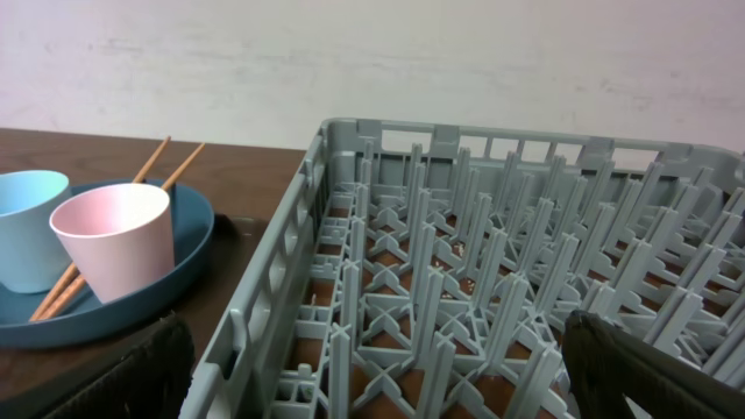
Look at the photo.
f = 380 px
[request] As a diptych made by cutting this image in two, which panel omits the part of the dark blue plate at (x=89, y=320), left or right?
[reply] right
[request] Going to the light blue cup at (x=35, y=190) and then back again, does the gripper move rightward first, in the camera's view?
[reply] no
